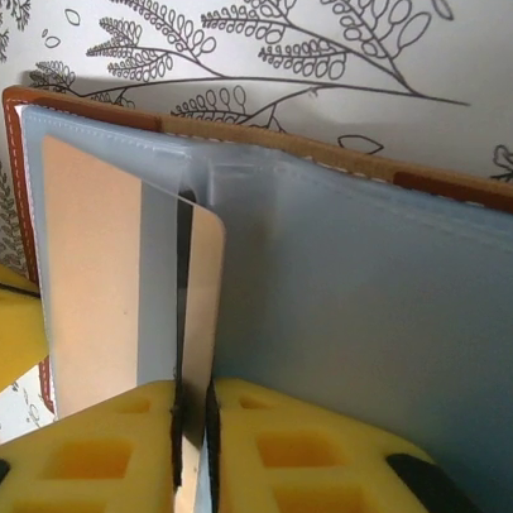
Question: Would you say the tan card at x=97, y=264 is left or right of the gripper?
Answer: left

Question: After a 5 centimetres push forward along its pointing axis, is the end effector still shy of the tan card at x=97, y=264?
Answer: nope

